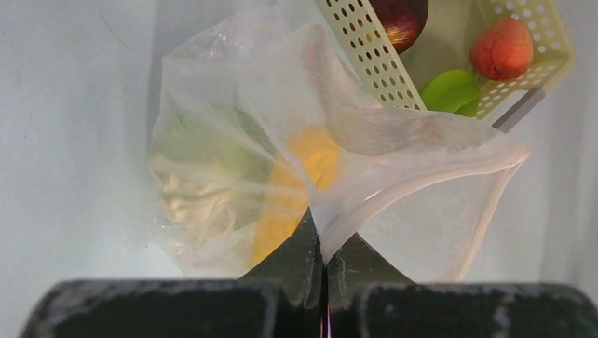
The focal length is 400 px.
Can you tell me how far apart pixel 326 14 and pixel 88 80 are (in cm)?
21.6

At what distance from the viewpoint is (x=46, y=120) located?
31.7 centimetres

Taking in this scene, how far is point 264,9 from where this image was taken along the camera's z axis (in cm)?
37.1

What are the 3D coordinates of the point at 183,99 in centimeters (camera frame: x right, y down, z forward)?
(-9.3, -5.6, 33.0)

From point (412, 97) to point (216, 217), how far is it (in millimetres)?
194

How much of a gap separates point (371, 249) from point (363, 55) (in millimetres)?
307

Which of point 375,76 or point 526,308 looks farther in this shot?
point 375,76

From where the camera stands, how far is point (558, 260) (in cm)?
54.4

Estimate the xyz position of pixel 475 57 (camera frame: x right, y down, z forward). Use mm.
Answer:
(201, -127, 438)

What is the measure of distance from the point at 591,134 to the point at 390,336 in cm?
67.9

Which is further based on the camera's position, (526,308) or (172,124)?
(172,124)

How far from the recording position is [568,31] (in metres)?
0.526

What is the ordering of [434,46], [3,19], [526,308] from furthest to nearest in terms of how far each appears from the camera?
1. [434,46]
2. [3,19]
3. [526,308]

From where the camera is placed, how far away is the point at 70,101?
1.056ft

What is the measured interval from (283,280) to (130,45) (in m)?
0.313

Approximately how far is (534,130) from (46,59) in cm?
54.3

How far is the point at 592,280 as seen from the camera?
1.894ft

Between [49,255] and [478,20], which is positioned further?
[478,20]

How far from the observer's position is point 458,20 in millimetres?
450

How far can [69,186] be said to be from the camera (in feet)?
1.070

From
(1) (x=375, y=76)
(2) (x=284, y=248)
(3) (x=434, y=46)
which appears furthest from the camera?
(3) (x=434, y=46)

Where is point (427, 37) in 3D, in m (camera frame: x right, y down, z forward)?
(0.144, -0.147, 0.435)

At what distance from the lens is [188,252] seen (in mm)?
348
